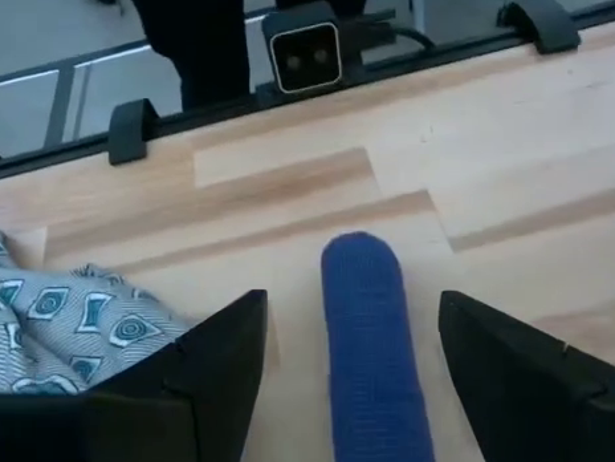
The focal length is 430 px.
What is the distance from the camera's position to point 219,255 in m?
0.252

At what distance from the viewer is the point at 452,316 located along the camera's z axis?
0.315ft

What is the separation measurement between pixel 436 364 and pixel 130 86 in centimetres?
168.9

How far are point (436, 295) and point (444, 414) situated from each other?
0.188ft

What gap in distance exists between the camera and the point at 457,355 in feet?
0.306

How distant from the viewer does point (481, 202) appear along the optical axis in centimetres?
24.5

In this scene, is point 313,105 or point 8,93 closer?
point 313,105

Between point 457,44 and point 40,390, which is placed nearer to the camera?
point 40,390

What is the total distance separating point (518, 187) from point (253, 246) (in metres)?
0.157

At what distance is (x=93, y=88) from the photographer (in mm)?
1633

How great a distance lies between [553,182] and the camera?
24.5 cm

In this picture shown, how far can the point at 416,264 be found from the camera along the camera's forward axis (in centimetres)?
23.1

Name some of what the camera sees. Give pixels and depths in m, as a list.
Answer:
- roll (373, 351): 0.174 m

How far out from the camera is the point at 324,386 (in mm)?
205

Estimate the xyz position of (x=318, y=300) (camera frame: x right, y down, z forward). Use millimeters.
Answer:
(6, 37, 228)

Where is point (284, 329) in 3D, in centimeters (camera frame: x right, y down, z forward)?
(-1.2, 5.1, 22.2)

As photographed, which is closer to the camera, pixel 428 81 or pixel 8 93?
pixel 428 81

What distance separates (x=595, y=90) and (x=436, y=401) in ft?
0.752
